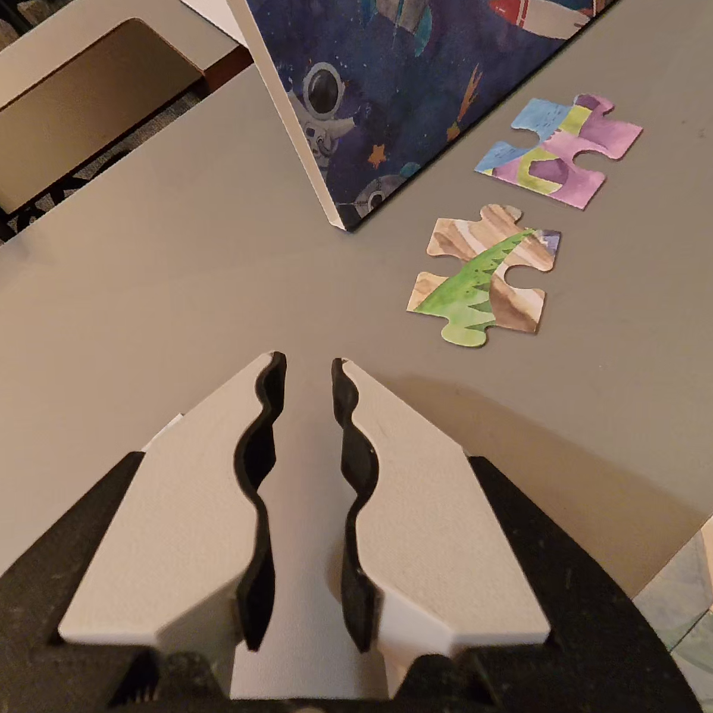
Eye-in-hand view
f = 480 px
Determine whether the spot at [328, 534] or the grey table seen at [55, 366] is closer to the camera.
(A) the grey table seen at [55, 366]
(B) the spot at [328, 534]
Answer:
(B)
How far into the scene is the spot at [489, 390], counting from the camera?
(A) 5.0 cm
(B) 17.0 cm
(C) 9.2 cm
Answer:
(B)
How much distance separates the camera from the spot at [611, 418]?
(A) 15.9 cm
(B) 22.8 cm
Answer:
(A)
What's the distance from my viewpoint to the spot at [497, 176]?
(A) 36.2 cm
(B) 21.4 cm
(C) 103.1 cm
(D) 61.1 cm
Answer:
(B)
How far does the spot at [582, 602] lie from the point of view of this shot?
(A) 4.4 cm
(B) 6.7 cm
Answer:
(B)
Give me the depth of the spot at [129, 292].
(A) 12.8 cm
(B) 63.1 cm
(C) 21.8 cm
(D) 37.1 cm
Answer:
(C)
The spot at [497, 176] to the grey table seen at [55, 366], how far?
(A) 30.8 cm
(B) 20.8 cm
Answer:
(B)
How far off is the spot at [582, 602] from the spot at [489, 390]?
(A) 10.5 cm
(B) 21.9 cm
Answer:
(A)
